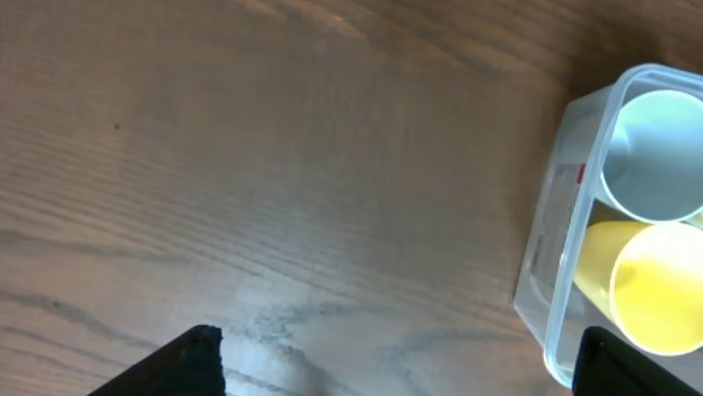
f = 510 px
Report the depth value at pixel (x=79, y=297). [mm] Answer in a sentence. The camera sees pixel (x=79, y=297) at a depth of 374 millimetres.
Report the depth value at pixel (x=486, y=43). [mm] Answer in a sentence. The camera sees pixel (x=486, y=43) at a depth of 356 millimetres.
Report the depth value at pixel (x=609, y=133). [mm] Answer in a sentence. The camera sees pixel (x=609, y=133) at a depth of 269 millimetres.
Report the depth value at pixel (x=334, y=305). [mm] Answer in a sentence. The camera sees pixel (x=334, y=305) at a depth of 374 millimetres.
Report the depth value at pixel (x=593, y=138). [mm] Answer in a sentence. The camera sees pixel (x=593, y=138) at a depth of 279 millimetres.
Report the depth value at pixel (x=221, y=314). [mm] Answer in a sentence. The camera sees pixel (x=221, y=314) at a depth of 375 millimetres.
